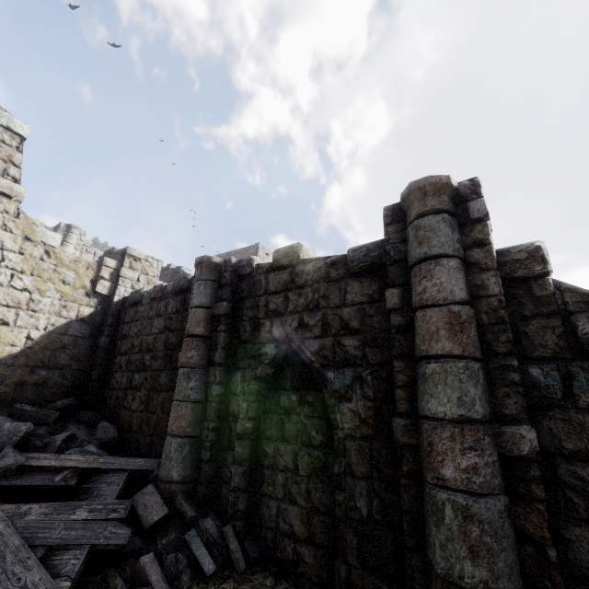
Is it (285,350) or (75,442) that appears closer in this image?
(285,350)

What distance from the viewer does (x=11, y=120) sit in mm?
8164

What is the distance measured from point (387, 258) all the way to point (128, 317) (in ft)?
26.1

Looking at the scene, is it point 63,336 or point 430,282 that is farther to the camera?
point 63,336

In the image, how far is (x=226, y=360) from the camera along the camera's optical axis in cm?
586

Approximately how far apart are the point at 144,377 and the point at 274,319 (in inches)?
169

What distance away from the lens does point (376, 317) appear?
436 cm

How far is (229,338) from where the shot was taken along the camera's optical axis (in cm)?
601

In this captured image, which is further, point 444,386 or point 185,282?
point 185,282

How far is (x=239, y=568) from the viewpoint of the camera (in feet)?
13.9

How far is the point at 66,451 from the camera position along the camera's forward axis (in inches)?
229

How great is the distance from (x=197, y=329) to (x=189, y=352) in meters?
0.46

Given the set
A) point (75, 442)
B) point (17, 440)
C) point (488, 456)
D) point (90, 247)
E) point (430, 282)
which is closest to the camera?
point (488, 456)

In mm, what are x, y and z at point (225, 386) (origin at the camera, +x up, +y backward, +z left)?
(-1783, -5734, 1335)

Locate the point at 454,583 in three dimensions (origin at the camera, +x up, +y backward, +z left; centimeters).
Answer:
(-256, -261, -141)

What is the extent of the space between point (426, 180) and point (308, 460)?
14.5 ft

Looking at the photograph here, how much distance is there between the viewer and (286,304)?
215 inches

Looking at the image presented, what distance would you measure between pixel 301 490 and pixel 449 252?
4049mm

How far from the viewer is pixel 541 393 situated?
3076 mm

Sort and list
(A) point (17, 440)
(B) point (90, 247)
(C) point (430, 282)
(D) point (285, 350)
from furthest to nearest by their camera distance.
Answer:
(B) point (90, 247), (A) point (17, 440), (D) point (285, 350), (C) point (430, 282)

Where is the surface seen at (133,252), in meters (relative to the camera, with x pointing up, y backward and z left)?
(1.43, -10.06, 5.49)

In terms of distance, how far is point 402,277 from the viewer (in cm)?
405

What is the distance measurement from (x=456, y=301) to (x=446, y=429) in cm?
138
